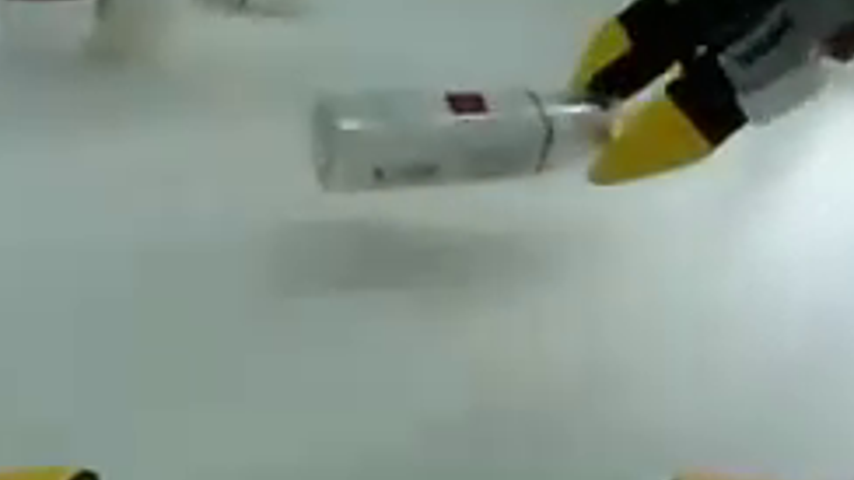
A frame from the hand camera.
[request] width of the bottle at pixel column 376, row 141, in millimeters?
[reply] 31 mm
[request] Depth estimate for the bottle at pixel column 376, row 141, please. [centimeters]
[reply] 24.6 cm
